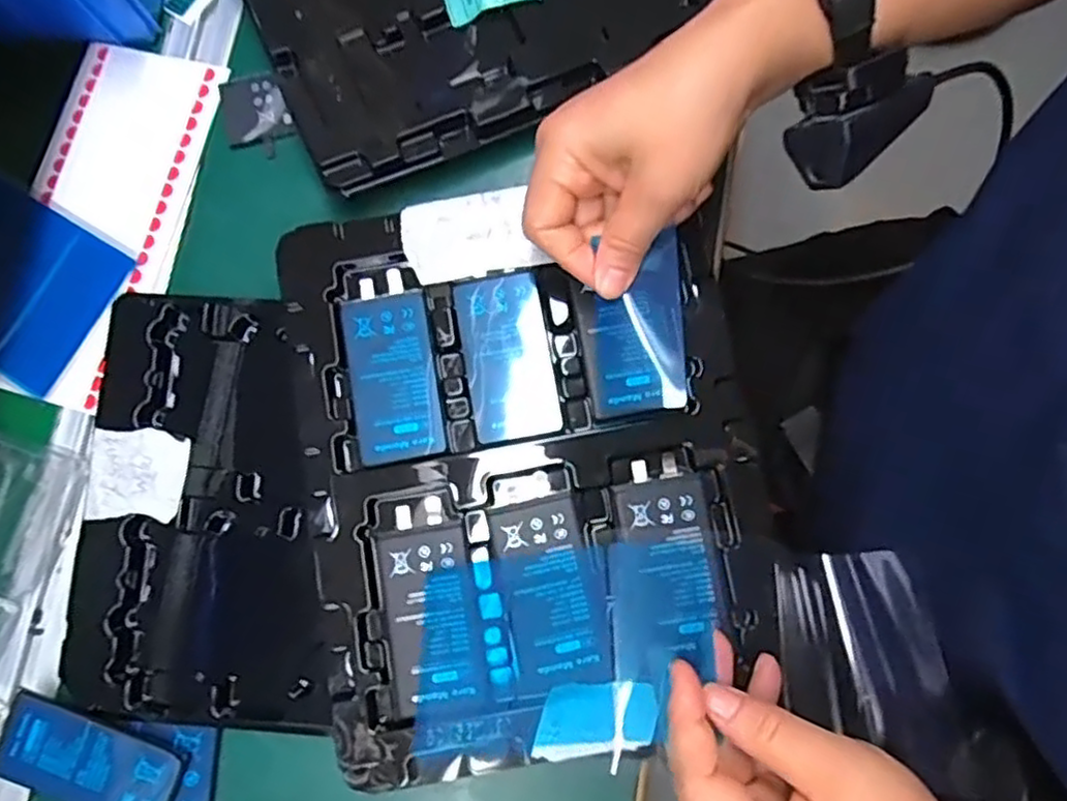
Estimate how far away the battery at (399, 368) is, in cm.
36.0
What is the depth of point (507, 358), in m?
0.355
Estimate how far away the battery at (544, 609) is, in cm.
33.8
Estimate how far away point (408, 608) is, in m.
0.339
